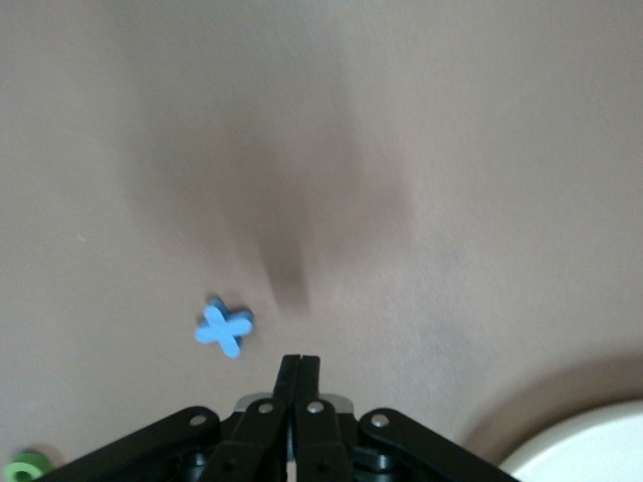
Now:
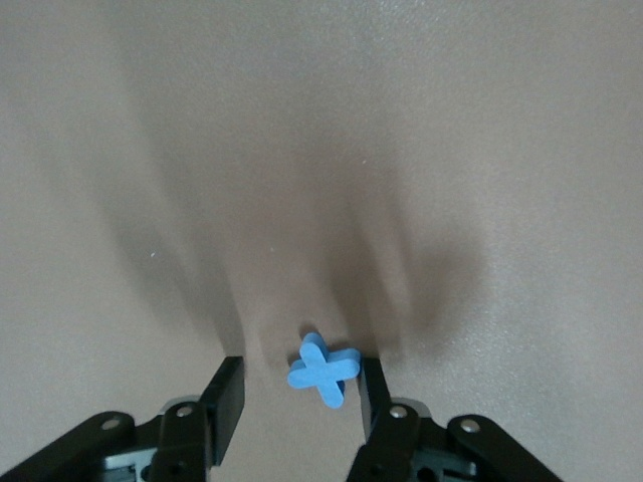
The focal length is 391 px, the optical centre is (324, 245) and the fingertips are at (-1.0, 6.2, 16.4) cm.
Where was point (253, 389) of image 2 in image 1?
[167, 343]
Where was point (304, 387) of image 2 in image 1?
[209, 341]
